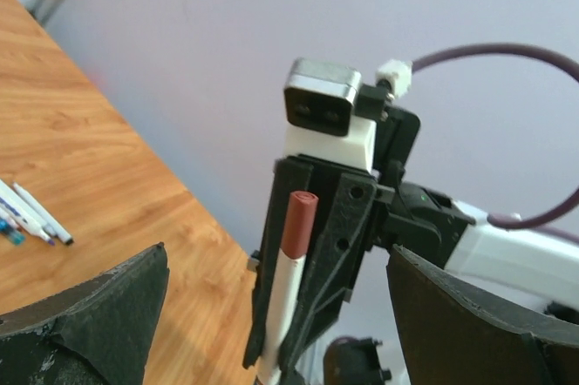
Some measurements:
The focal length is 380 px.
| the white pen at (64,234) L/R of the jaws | left |
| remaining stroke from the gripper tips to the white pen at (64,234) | 5.5 inches |
